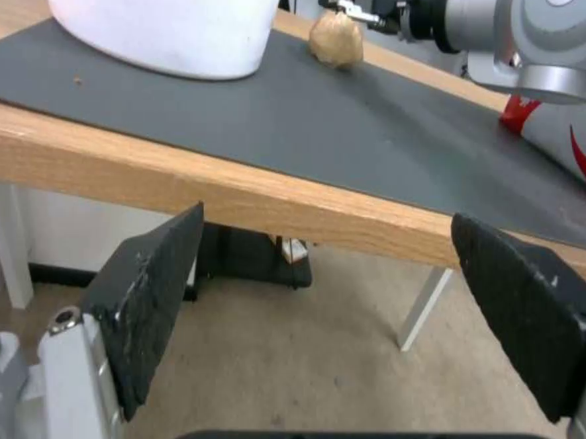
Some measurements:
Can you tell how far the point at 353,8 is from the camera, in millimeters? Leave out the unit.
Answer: 465
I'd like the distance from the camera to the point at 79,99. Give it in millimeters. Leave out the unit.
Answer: 221
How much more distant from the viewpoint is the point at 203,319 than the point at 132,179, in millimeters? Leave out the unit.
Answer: 887
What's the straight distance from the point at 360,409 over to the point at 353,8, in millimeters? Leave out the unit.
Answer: 901
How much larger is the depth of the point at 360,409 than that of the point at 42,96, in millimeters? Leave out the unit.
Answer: 816
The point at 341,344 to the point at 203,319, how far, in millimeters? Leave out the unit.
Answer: 495
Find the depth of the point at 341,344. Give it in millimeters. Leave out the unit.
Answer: 1174
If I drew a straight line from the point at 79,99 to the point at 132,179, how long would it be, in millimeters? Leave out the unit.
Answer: 61
